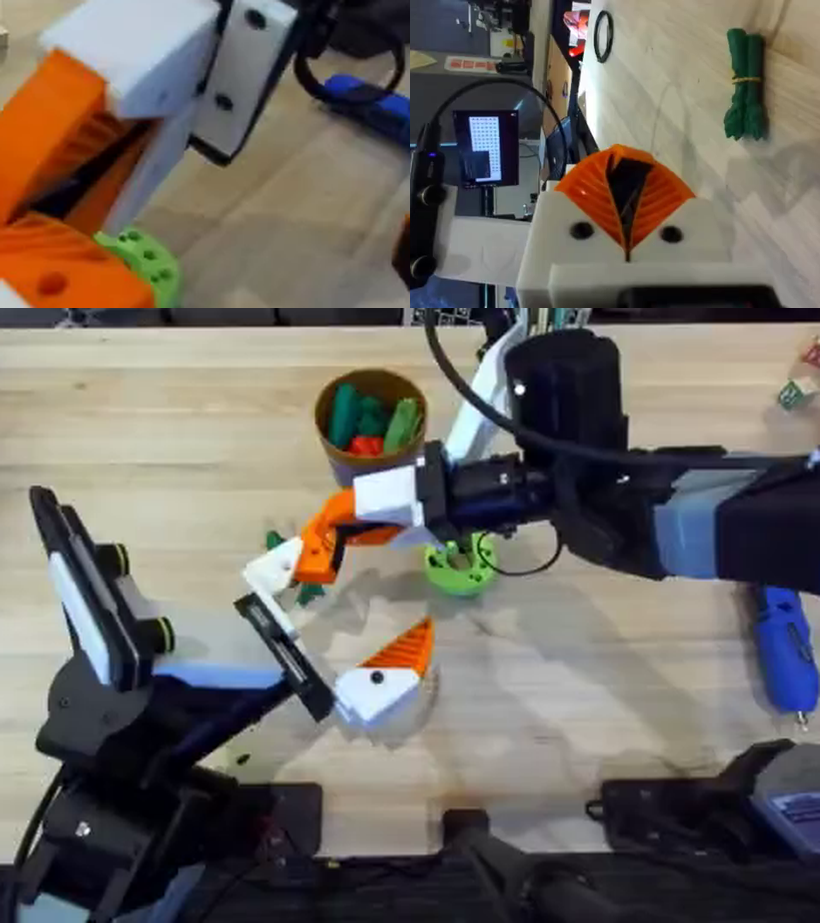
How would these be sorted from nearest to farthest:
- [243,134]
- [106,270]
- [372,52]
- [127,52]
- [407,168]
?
[106,270] < [127,52] < [243,134] < [407,168] < [372,52]

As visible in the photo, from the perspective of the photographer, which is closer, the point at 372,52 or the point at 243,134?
the point at 243,134

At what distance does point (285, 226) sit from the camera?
1.567 feet

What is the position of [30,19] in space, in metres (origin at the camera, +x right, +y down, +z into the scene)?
(-0.202, -0.156, 0.700)

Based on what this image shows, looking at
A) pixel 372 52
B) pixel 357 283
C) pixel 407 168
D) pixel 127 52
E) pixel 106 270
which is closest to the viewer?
pixel 106 270

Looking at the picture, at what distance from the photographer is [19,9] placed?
2.351 feet

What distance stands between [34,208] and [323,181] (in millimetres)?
397

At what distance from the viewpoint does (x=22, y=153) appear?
0.503 ft

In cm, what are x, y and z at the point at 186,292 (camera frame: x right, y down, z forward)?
(-1.2, 9.0, 39.2)

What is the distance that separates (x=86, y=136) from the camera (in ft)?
0.561

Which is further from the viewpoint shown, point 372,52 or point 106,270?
point 372,52

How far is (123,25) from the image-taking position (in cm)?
18.0

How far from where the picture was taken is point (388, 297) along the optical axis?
0.436 meters

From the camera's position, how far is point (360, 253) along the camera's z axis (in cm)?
47.1

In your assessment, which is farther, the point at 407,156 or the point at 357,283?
the point at 407,156

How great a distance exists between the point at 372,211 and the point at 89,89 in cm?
39.9

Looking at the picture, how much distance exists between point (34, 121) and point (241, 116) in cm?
8.9

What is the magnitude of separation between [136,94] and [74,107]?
0.064 feet

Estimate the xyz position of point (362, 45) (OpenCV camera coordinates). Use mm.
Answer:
(188, -130, 791)

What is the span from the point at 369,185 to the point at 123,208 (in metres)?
0.370

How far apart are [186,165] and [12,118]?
36.3 centimetres

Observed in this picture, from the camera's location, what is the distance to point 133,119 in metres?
0.195

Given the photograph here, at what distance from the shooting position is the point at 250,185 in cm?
51.3
